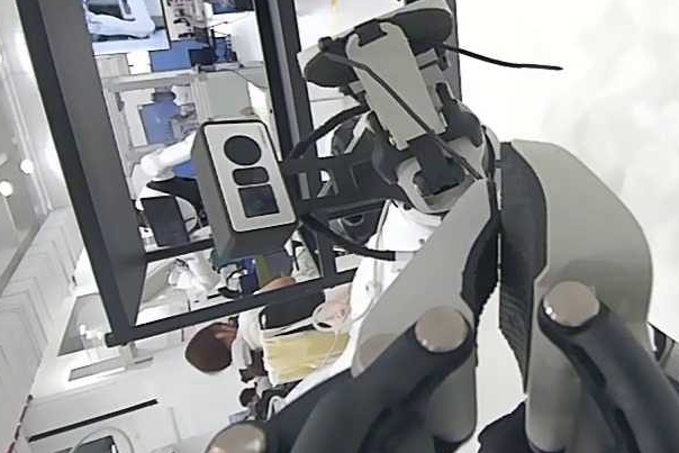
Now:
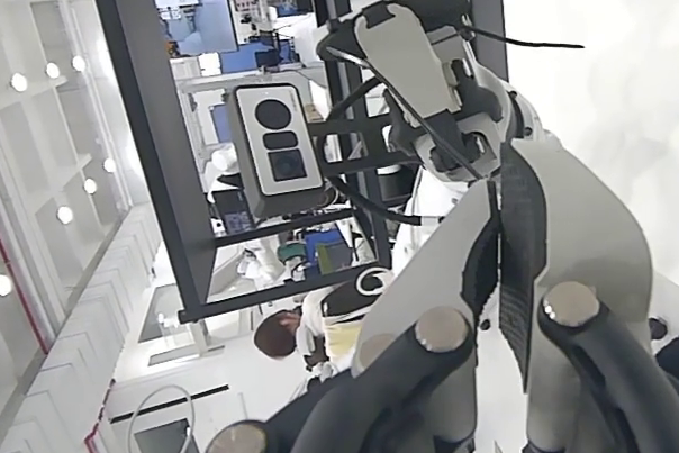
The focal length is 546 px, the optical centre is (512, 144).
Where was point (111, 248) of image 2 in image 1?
[28, 256]
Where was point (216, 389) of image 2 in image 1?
[143, 404]
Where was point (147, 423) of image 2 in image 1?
[68, 441]
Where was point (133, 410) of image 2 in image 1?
[52, 428]
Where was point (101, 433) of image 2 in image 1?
out of view
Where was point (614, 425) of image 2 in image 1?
on the gripper
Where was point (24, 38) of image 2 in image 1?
out of view
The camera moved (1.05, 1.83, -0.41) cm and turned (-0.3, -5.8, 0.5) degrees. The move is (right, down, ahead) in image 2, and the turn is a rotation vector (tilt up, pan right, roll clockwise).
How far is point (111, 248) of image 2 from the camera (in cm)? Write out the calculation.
Same point in image 1: (28, 256)
Lens distortion: too large to triangulate
Depth by eye ≈ 464.2 cm
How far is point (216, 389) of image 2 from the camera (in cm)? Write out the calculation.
Same point in image 1: (143, 404)
Lens distortion: small
Without the rotation = (143, 404) rotated by (0.3, 5.8, -0.5) degrees = (221, 388)
Shift in x = 221 - 216 = 5 px, too small to triangulate
Depth by eye ≈ 433.4 cm
